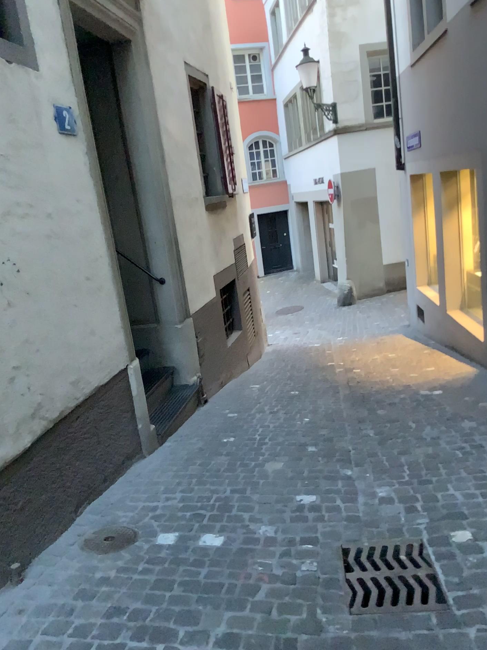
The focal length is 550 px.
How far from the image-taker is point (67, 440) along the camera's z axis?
9.57ft

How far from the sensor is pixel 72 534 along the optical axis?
277 centimetres

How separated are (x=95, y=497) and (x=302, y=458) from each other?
1336 mm

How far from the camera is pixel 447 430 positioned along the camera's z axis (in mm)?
3864

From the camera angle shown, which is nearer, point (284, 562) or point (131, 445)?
point (284, 562)

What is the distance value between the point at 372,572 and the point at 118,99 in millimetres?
3971

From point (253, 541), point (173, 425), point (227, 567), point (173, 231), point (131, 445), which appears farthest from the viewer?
point (173, 231)

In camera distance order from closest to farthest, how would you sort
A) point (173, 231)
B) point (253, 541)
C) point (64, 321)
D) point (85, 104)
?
point (253, 541)
point (64, 321)
point (85, 104)
point (173, 231)

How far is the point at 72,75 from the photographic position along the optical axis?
3260 millimetres

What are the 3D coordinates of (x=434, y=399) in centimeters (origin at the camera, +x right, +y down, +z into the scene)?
(159, 62, 458)

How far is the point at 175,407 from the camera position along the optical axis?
471 centimetres

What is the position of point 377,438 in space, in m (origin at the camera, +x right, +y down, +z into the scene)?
(0.95, 0.80, 3.92)

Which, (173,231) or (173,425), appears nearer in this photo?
(173,425)

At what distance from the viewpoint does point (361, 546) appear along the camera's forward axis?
8.17 feet

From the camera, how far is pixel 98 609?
216 centimetres

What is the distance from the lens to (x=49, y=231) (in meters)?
2.90

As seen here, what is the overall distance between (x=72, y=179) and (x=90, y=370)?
3.70 ft

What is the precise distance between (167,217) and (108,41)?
1454 mm

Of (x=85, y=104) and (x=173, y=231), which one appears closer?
(x=85, y=104)

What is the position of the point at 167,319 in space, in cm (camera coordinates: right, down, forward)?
(-68, -5, 495)

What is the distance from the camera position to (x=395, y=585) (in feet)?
7.16

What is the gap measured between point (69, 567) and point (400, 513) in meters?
1.59

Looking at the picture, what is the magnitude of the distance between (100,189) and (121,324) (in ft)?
2.97
